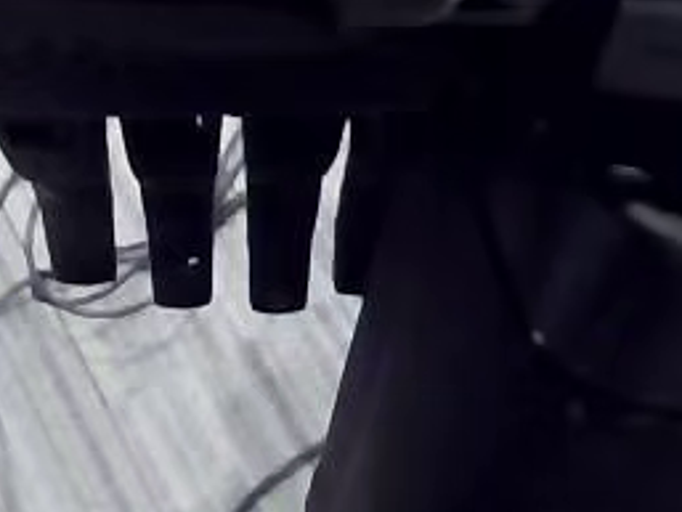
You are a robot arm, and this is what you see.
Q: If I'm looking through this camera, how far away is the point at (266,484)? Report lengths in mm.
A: 647 millimetres.
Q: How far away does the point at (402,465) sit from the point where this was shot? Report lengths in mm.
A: 62 millimetres.
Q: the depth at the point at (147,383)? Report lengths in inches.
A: 26.2 inches.
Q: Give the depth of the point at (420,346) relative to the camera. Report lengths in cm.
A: 5.8 centimetres.
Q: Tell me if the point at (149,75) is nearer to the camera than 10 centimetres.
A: Yes.
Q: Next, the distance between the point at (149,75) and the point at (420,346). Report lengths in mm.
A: 27 millimetres.
